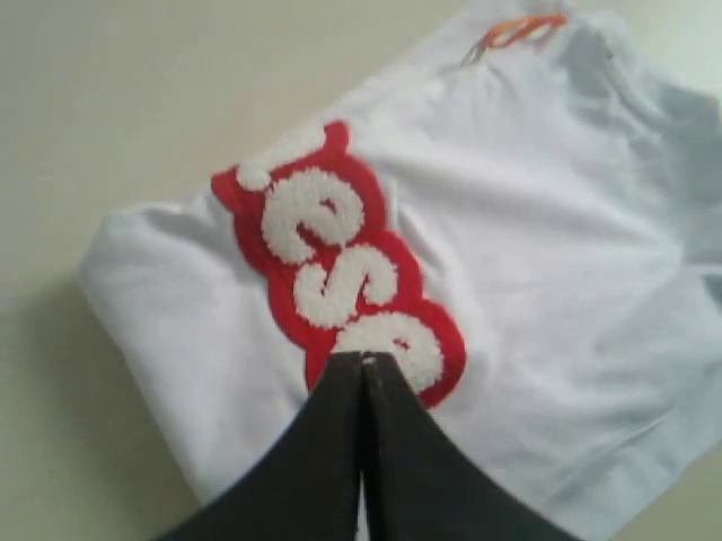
Estimate how far from the lens the spot at (425, 227) is. Reply in plain English.
=> The camera is separated from the spot at (425, 227) by 265 millimetres.
Which would the camera see as farther away: the spot at (333, 464) or the spot at (238, 277)? Reply in plain English.
=> Depth comparison of the spot at (333, 464) and the spot at (238, 277): the farther is the spot at (238, 277).
What's the camera depth reading for the spot at (539, 246)? Reply in plain English.
=> The camera is separated from the spot at (539, 246) by 274 millimetres.
what depth is the spot at (586, 458) at
Reply in plain English.
=> In this image, the depth of the spot at (586, 458) is roughly 254 millimetres.
What's the spatial distance between the spot at (333, 464) and the spot at (164, 281)? Reply in plain English.
=> From the spot at (333, 464) to the spot at (164, 281) it is 184 millimetres.
